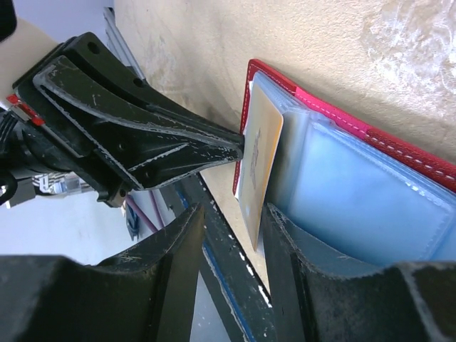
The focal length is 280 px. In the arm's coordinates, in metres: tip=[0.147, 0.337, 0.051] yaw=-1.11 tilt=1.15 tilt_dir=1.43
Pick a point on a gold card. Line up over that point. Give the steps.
Gold card: pixel (265, 120)
Spot straight below the gripper: (257, 202)
Error right in the image ≈ 0.004 m
Error up in the image ≈ 0.046 m
Image right, in the arm's axes = (cos(yaw), sin(yaw)) = (cos(-1.11), sin(-1.11)) = (0.445, -0.896)
Image up, in the arm's axes = (-sin(yaw), cos(yaw)) = (0.896, 0.445)
Move = error right × image right + error up × image up = 0.004 × (0.445, -0.896) + 0.046 × (0.896, 0.445) = (0.043, 0.017) m
New position = tip + move = (0.147, 0.337) + (0.043, 0.017) = (0.190, 0.354) m
Distance to move = √(0.043² + 0.017²) = 0.046 m
Lined up to begin with (within 0.02 m)? 0.046 ≥ 0.02, so no
